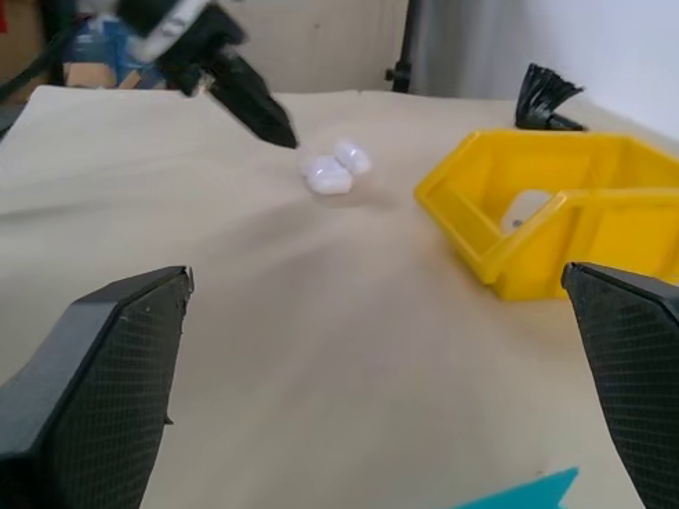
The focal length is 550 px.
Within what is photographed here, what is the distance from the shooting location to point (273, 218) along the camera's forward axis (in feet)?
1.401

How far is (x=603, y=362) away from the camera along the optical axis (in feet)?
0.291

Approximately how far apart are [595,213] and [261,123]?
8.90 inches

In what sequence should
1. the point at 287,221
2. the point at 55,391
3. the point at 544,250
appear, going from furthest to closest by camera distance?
the point at 287,221
the point at 544,250
the point at 55,391

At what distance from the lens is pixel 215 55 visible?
348 millimetres

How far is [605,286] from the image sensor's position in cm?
8.9

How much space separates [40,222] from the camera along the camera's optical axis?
392 mm

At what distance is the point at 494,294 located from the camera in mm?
361

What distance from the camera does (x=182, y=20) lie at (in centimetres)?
32.6

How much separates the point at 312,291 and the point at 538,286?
0.143 metres

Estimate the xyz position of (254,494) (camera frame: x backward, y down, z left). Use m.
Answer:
(-0.216, 0.095, 0.034)

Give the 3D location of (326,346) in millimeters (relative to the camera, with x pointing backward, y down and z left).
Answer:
(-297, 50, 7)

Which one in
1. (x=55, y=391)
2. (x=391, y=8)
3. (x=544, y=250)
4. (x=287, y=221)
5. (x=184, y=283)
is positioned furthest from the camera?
(x=391, y=8)

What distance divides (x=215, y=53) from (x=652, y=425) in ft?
1.104

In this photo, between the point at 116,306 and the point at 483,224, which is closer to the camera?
the point at 116,306

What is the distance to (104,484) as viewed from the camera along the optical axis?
0.066 m

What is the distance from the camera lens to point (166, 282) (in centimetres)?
9.4

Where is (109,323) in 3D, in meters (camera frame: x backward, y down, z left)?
(-0.072, 0.009, 0.030)

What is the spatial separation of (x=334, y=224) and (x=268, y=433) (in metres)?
0.217

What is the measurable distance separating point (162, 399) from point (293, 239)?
316 mm

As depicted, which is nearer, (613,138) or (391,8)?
(613,138)

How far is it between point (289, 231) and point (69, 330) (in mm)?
341

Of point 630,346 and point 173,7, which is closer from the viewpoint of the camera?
point 630,346
